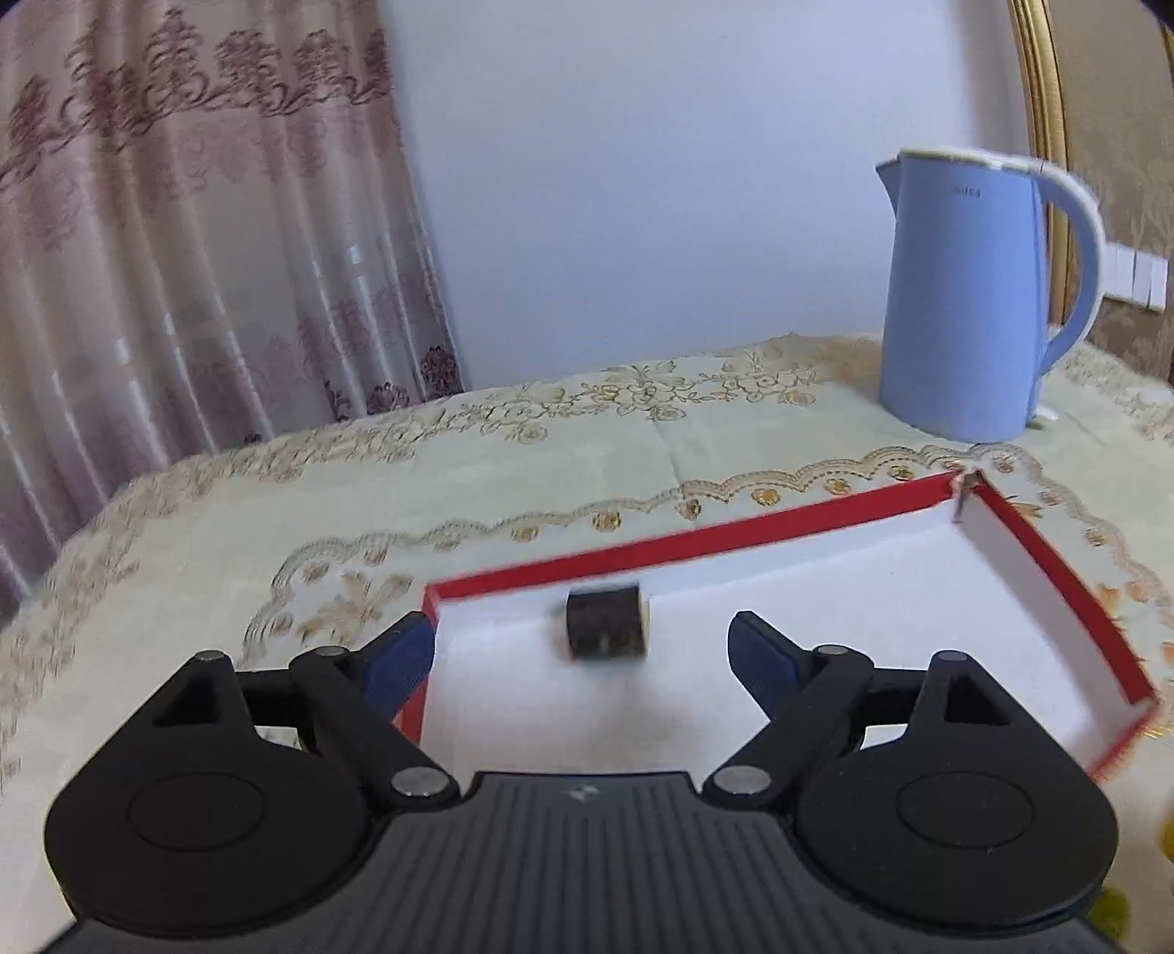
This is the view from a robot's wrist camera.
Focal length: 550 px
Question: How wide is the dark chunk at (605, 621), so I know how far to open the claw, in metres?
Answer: It measures about 0.033 metres.

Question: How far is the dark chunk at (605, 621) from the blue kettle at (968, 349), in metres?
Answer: About 0.348 metres apart.

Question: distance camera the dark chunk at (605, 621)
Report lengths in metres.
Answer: About 0.232 metres from the camera.

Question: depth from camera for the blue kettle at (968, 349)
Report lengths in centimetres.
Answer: I'd say 33.9 centimetres.

